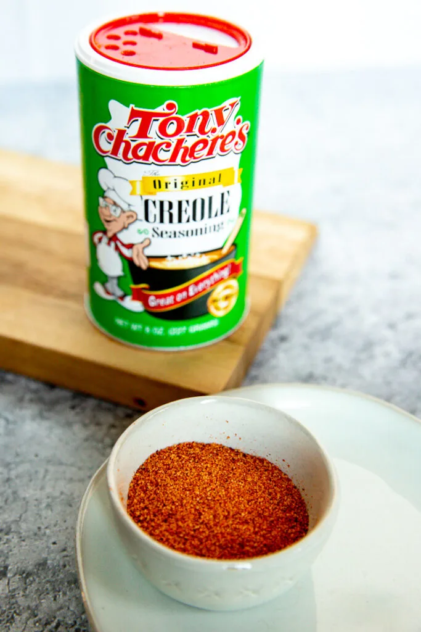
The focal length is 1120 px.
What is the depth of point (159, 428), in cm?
38.0
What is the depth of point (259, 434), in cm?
38.3
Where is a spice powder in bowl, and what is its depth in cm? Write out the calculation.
Position in the image: (216, 502)
Endpoints: (129, 486), (307, 519)
Size in pixels = √((307 − 129)² + (519 − 486)²) = 181 px
Real size ≈ 6.0 cm
Depth = focal length × real size / size in pixels = 1120 × 6.0 / 181 = 37.1 cm
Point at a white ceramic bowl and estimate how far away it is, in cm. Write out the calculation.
Position in the image: (254, 441)
Endpoints: (192, 397), (256, 604)
Size in pixels = √((256 − 192)² + (604 − 397)²) = 217 px
Real size ≈ 7.0 cm
Depth = focal length × real size / size in pixels = 1120 × 7.0 / 217 = 36.1 cm
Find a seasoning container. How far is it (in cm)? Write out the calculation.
Position in the image: (166, 175)
Endpoints: (166, 349), (169, 13)
Size in pixels = √((169 − 166)² + (349 − 13)²) = 336 px
Real size ≈ 12.8 cm
Depth = focal length × real size / size in pixels = 1120 × 12.8 / 336 = 42.7 cm
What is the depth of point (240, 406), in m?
0.383
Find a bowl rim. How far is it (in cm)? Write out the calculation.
Position in the image: (211, 561)
Endpoints: (106, 474), (336, 514)
Size in pixels = √((336 − 106)² + (514 − 474)²) = 233 px
Real size ≈ 7.0 cm
Depth = focal length × real size / size in pixels = 1120 × 7.0 / 233 = 33.6 cm
